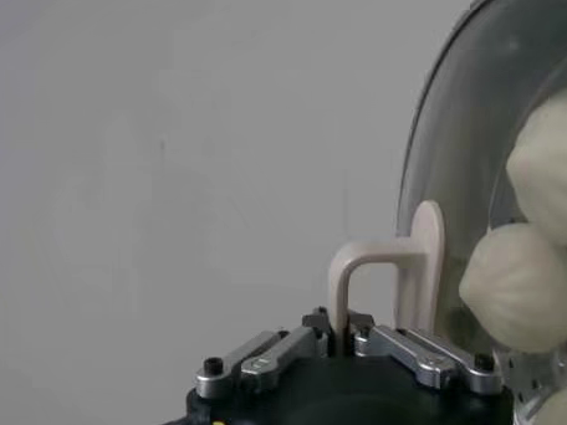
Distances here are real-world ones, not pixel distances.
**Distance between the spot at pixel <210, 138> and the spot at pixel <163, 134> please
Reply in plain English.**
Around 55 mm, point to point.

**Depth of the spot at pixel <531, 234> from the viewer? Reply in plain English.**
Estimated at 226 mm.

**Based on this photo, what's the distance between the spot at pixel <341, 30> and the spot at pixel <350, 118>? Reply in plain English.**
~105 mm

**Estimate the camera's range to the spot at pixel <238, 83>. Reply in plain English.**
It's roughly 490 mm from the lens.

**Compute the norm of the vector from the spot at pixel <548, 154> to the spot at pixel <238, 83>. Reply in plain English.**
Estimated: 384 mm.

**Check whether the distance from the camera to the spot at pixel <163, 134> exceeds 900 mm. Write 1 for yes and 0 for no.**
0

